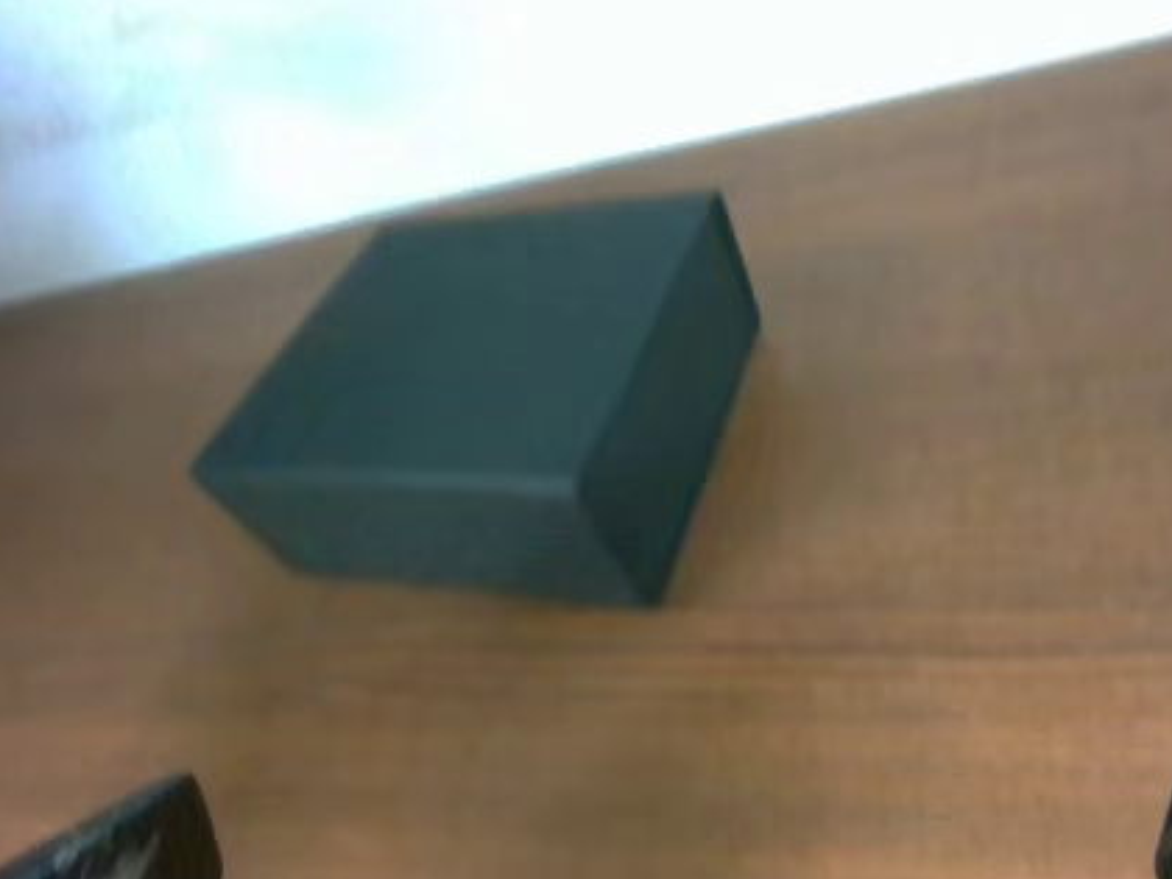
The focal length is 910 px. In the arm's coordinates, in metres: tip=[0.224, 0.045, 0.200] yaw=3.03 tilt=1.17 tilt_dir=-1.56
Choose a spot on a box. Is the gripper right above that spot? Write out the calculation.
Box: at (467, 442)
Spot straight below the gripper: below the image
Error right in the image ≈ -0.133 m
Error up in the image ≈ 0.211 m
Image right, in the arm's axes = (cos(yaw), sin(yaw)) = (cos(3.03), sin(3.03)) = (-0.994, 0.111)
Image up, in the arm's axes = (-sin(yaw), cos(yaw)) = (-0.111, -0.994)
Move = error right × image right + error up × image up = -0.133 × (-0.994, 0.111) + 0.211 × (-0.111, -0.994) = (0.109, -0.224) m
Target = tip + move = (0.224, 0.045) + (0.109, -0.224) = (0.333, -0.179) m
Length of the move = √(0.109² + (-0.224)²) = 0.249 m
Lined up (within 0.02 m)? 0.249 ≥ 0.02, so no
